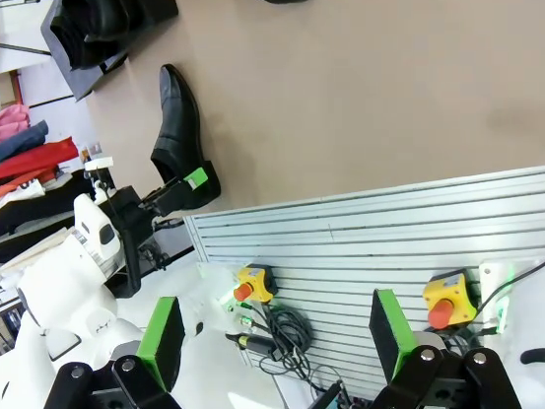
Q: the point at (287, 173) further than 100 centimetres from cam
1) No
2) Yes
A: 1
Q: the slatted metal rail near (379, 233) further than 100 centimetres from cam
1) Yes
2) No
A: 2
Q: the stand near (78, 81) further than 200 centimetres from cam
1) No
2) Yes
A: 1
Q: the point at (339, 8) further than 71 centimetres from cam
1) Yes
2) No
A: 2
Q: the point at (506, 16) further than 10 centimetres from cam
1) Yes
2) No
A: 1
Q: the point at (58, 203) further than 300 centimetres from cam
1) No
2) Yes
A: 1
